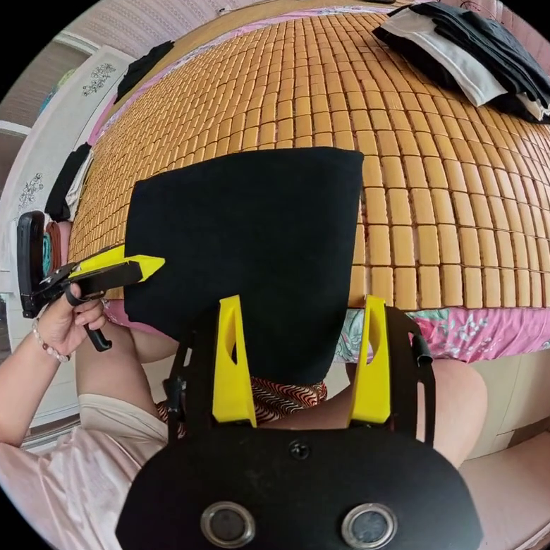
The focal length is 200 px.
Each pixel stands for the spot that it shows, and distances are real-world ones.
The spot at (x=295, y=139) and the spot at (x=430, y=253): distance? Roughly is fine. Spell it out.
Twenty centimetres
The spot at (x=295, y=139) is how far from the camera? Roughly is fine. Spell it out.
Twenty-two centimetres
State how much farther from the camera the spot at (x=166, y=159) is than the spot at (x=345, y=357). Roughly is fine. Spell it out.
Thirteen centimetres
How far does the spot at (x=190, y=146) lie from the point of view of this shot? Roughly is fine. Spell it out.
Thirty centimetres
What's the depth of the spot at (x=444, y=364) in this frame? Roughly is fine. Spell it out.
Fourteen centimetres
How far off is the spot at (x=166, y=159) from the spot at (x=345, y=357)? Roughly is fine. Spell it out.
Forty-five centimetres
